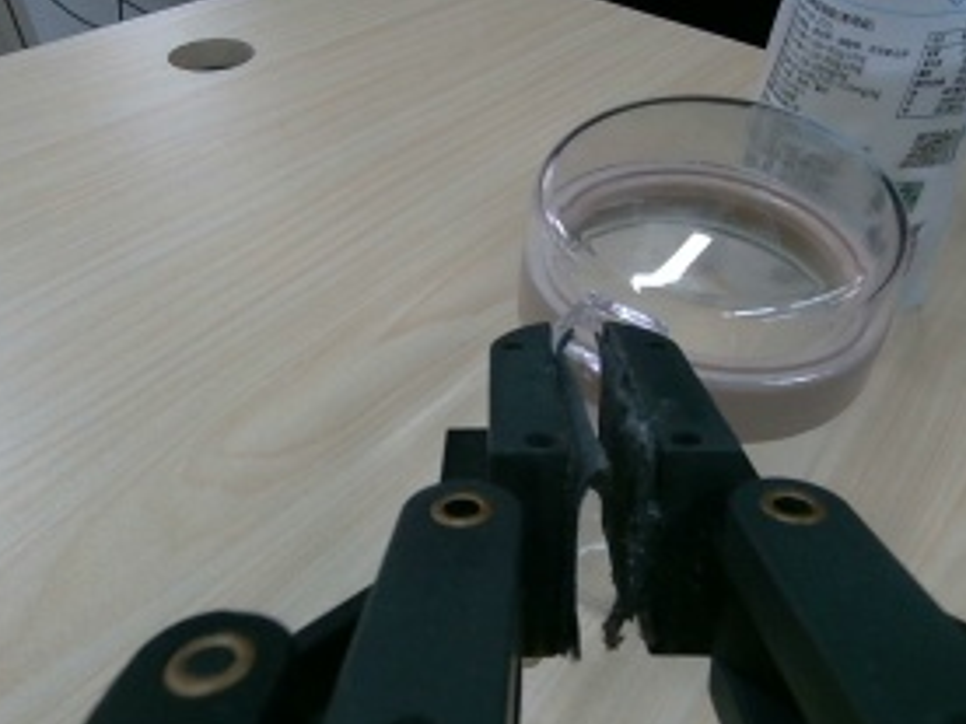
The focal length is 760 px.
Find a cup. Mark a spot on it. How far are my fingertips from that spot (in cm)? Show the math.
Where the fingertips would meet: at (583, 383), depth ~ 11.4 cm
Cup: at (722, 229), depth ~ 18.2 cm
Ahead = object depth - fingertip depth = 18.2 - 11.4 = 6.8 cm
Right of the fingertips ~ 3.9 cm
Down from the fingertips ~ -3.2 cm
Distance = sqrt(ahead**2 + right**2 + down**2) = sqrt(6.8**2 + 3.9**2 + (-3.2)**2) = 8.5 cm
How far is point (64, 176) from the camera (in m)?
0.341
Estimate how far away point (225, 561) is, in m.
0.206
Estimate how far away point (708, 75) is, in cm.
46.6
